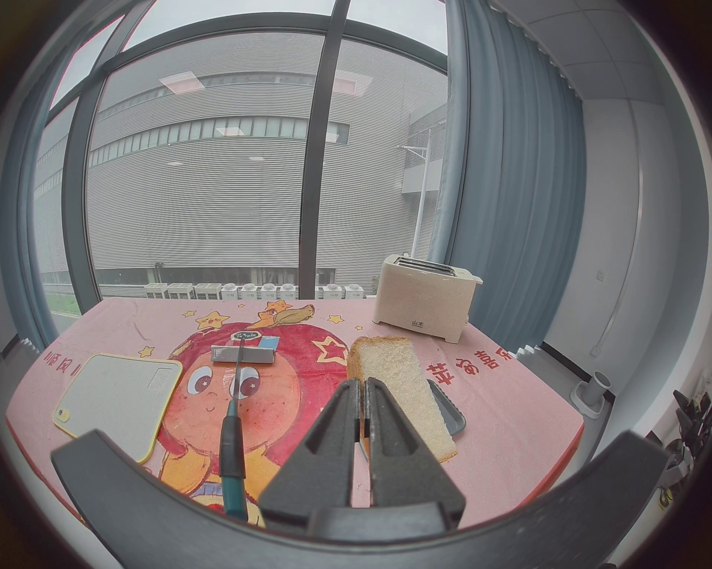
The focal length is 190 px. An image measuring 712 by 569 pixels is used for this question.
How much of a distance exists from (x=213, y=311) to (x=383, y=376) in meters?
0.524

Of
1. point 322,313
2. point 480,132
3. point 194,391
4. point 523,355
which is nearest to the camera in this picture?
point 194,391

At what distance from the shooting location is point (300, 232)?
2.542ft

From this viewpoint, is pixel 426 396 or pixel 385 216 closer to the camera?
pixel 426 396

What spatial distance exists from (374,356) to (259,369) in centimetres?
29.2

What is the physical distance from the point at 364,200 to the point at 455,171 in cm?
42.4

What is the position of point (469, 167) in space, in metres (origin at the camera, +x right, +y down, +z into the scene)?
(0.490, -0.506, 0.687)

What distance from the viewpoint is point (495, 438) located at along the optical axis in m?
0.203

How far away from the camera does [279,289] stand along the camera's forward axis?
90.7 cm

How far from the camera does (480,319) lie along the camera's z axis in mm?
1101

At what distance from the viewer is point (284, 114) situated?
638mm

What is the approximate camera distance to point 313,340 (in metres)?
0.405

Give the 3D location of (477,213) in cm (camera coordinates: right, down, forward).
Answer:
(52.2, -30.9, 72.8)

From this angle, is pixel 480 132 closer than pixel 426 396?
No

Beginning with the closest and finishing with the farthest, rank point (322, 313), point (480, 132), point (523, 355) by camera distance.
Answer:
point (322, 313), point (480, 132), point (523, 355)

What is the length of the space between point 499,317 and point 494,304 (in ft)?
0.596

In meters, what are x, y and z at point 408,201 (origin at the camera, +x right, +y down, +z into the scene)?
(0.257, -0.414, 0.900)

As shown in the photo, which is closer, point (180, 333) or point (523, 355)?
point (180, 333)

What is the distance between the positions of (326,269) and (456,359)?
2.296 feet

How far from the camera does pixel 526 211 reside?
0.897 metres

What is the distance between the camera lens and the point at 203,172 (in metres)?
0.642

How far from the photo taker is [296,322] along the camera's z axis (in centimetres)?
46.1

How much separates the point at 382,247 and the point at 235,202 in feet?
2.358
